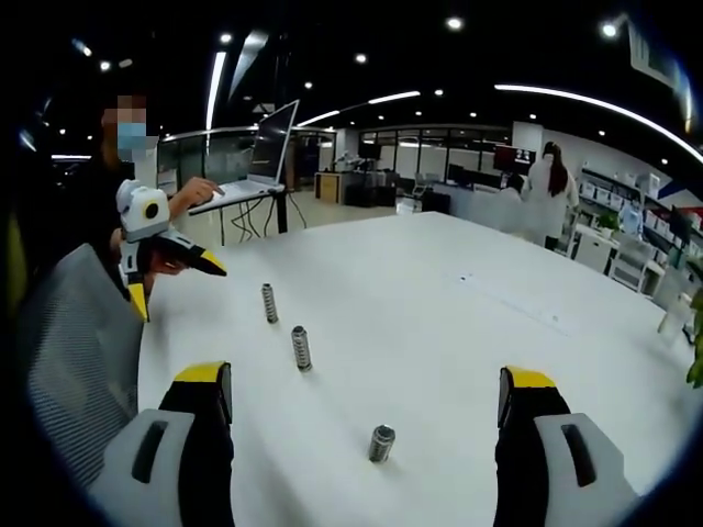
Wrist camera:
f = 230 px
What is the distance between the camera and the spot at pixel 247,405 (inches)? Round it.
7 in, roughly.
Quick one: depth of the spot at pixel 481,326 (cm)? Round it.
The depth is 32 cm.
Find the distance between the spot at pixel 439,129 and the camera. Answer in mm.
Its depth is about 4783 mm.
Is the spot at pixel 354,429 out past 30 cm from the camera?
No.
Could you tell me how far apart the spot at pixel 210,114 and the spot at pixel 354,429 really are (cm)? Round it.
It's about 633 cm.
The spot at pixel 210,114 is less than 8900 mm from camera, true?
Yes.
